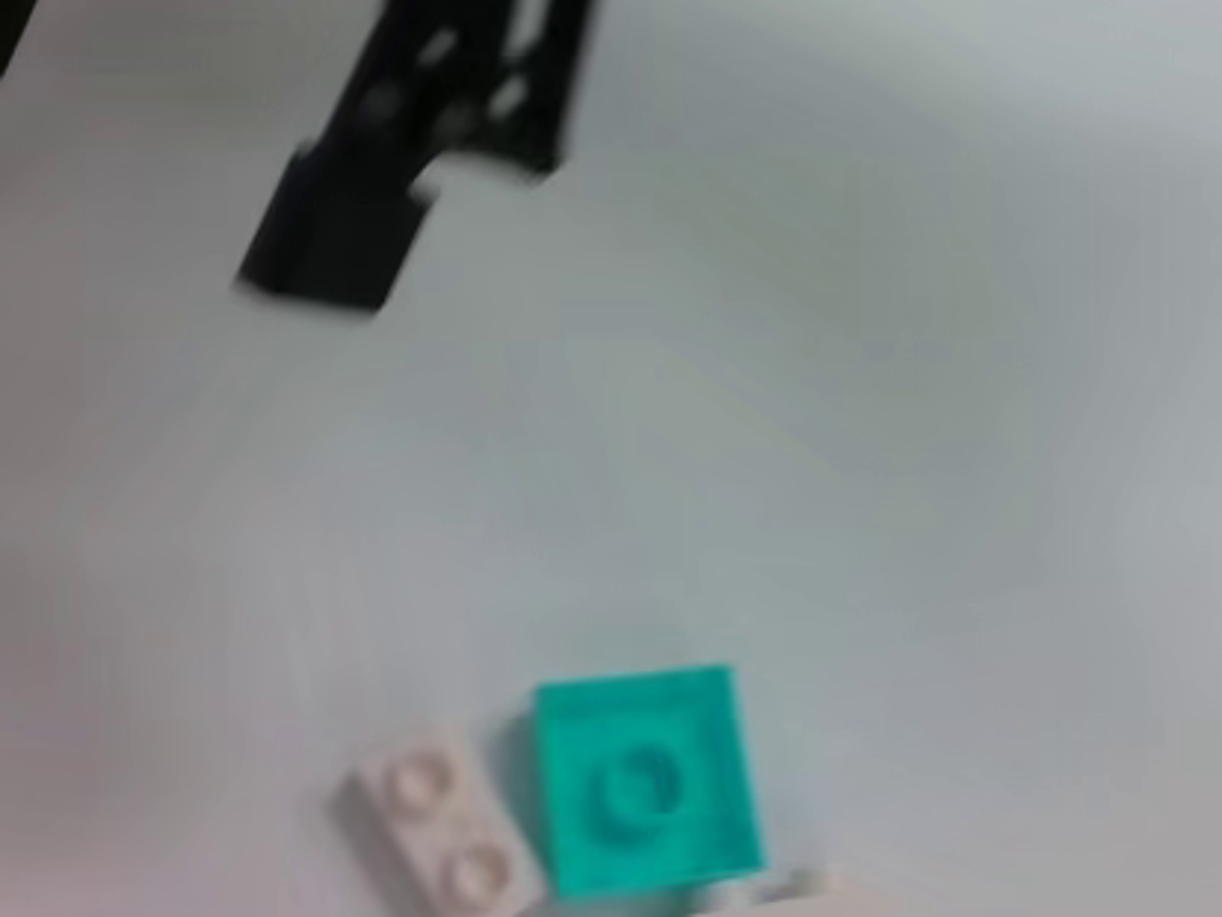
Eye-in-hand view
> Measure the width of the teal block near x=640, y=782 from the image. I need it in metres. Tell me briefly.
The teal block near x=640, y=782 has a width of 0.034 metres.
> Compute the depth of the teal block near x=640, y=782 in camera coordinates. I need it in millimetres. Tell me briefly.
Along the camera's viewing axis, the teal block near x=640, y=782 is 276 millimetres out.
